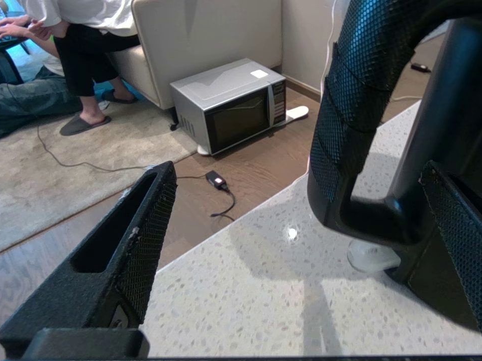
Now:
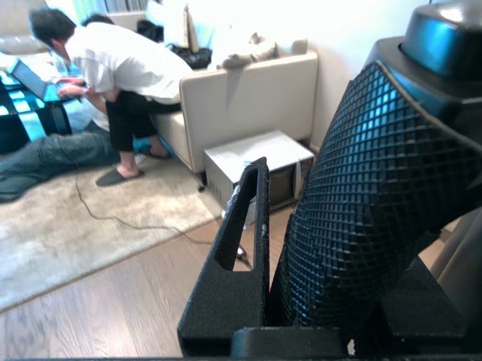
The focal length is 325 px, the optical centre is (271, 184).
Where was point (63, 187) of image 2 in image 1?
[24, 139]
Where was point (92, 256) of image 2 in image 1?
[67, 202]
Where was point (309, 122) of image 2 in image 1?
[279, 47]
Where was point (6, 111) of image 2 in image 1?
out of view
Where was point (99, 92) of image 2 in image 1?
[45, 26]
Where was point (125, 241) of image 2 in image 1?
[100, 184]
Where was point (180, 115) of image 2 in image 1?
[139, 47]
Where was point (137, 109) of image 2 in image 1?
[91, 46]
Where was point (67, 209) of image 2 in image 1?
[33, 161]
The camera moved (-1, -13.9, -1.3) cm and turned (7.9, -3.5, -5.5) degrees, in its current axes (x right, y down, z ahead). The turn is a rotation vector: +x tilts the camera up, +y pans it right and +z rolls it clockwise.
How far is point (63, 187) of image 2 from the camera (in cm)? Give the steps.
Match in image 1: (24, 139)
Lens distortion: small
With the camera's turn undone = (24, 139) rotated by (-7.9, 3.5, 5.5) degrees = (60, 164)
Parallax in y = 164 - 187 = -23 px
Pixels from centre = 164 - 184 = -20 px
Depth = (focal length * move down - pixels from centre * move ahead) / parallax = (325 * (-13.9) - (-20) * (-1.3)) / (-23) = (-4517.5 - 26) / (-23) = -4543.5 / (-23) = 197.5 cm
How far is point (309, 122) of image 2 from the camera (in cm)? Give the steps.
Match in image 1: (279, 47)
Lens distortion: small
With the camera's turn undone = (279, 47) rotated by (-7.9, 3.5, 5.5) degrees = (309, 99)
Parallax in y = 99 - 122 = -23 px
Pixels from centre = 99 - 184 = -85 px
Depth = (focal length * move down - pixels from centre * move ahead) / parallax = (325 * (-13.9) - (-85) * (-1.3)) / (-23) = (-4517.5 - 110.5) / (-23) = -4628 / (-23) = 201.2 cm
